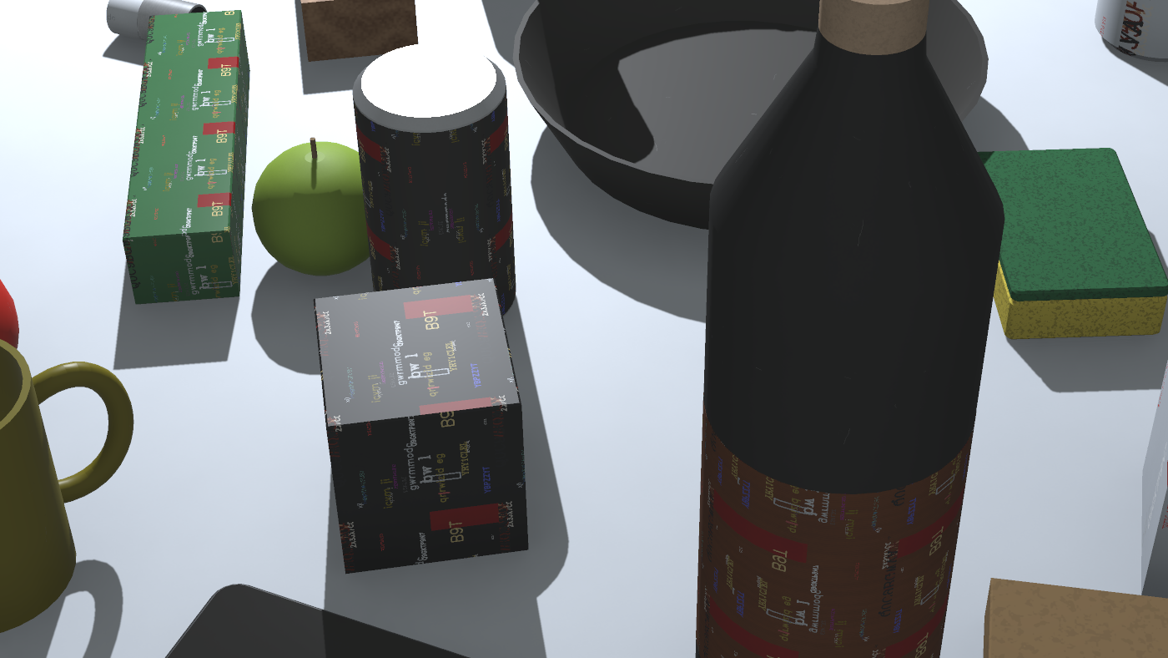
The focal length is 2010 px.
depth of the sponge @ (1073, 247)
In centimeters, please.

91.5

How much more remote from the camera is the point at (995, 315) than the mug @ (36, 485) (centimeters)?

16.0

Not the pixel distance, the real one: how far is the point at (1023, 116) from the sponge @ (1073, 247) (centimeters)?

15.2

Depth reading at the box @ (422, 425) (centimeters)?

76.2

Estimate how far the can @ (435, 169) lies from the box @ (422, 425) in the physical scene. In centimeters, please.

13.7

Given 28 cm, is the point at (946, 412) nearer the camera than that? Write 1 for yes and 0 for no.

0

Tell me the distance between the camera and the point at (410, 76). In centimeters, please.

86.3

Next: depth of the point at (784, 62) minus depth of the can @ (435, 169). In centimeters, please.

23.3

